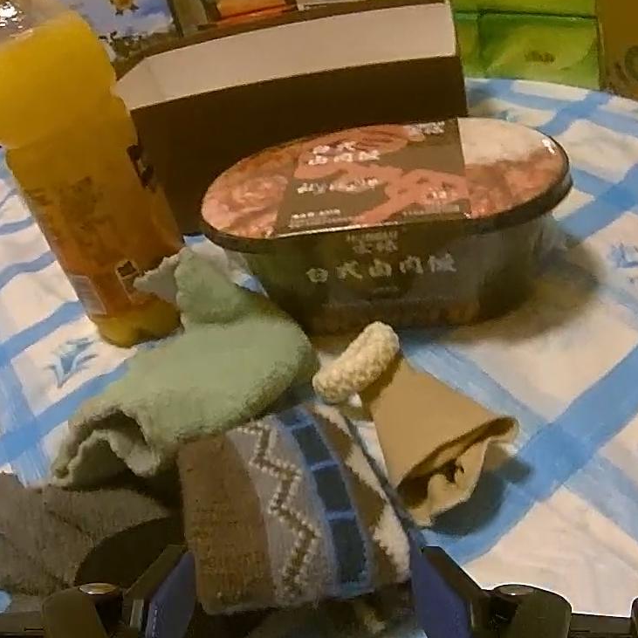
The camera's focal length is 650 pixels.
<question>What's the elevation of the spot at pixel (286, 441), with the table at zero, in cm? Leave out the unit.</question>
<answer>4.9</answer>
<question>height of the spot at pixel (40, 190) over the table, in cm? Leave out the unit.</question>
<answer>12.1</answer>
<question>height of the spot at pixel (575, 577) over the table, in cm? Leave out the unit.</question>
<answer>0.0</answer>
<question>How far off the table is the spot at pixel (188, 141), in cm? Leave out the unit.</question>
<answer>8.1</answer>
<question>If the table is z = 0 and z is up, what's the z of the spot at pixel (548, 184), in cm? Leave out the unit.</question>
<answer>8.1</answer>
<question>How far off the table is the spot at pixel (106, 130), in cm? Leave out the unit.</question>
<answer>13.8</answer>
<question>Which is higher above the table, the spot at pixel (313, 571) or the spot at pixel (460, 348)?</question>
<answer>spot at pixel (313, 571)</answer>
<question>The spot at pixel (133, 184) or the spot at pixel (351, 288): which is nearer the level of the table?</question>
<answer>spot at pixel (351, 288)</answer>
